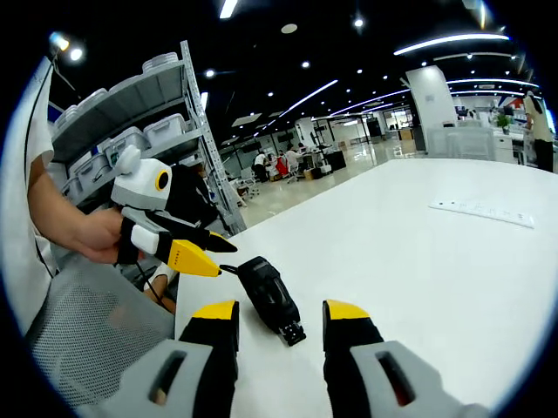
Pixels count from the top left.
closer: point (151, 281) or point (315, 87):
point (151, 281)
farthest of point (248, 267) and point (223, 259):
point (223, 259)
depth of point (389, 213):
15 inches
distance between point (316, 124) and point (248, 267):
223 inches
more remote of point (316, 124) and point (148, 263):
point (316, 124)
direct distance point (223, 259)–point (315, 87):
198 inches
